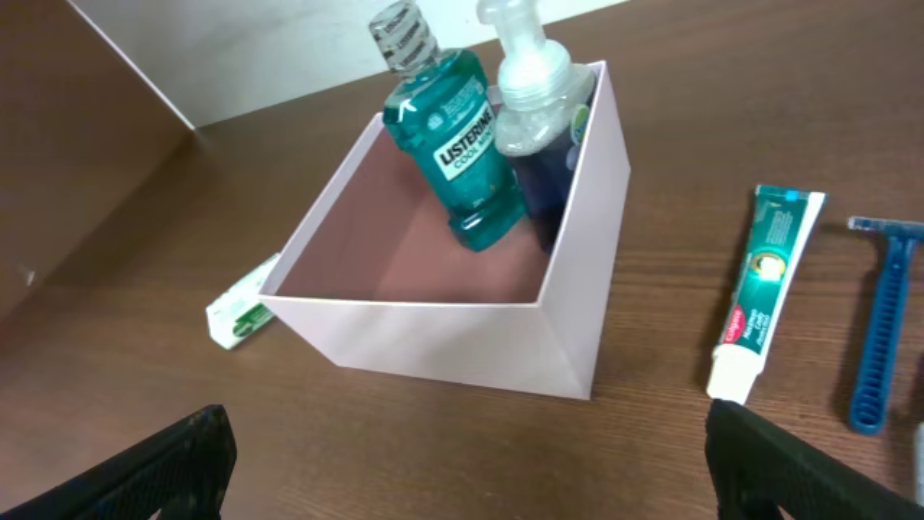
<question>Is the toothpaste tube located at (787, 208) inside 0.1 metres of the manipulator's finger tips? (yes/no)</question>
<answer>No</answer>
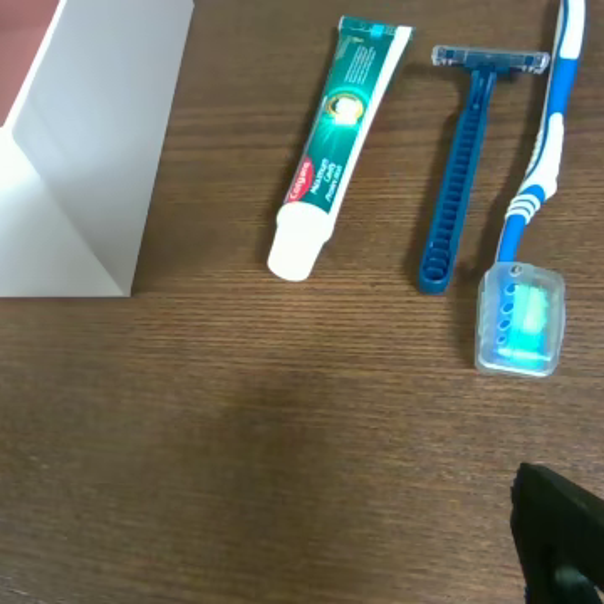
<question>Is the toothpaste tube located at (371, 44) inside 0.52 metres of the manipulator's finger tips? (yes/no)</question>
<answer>Yes</answer>
